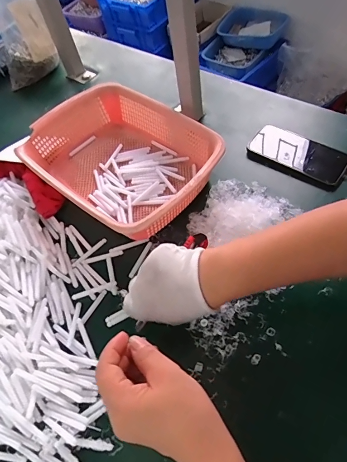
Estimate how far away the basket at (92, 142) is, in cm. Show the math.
Edge pixels: (47, 112), (192, 201)
Physical size ≈ 27.3 cm
Apparent size = √((192 - 47)² + (201 - 112)²) = 170 px
Focal length ≈ 340 px
Depth = focal length · physical size / apparent size = 340 · 27.3 / 170 = 54.6 cm
